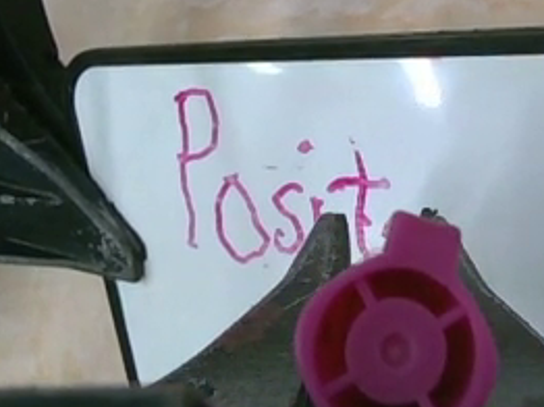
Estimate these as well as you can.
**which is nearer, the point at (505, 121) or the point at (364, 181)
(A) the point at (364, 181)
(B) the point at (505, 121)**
(B) the point at (505, 121)

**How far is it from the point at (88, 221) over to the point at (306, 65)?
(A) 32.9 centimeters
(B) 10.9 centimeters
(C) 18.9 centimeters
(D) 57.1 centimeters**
(B) 10.9 centimeters

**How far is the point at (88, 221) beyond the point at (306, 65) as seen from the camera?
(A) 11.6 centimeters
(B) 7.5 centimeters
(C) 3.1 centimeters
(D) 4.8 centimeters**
(B) 7.5 centimeters

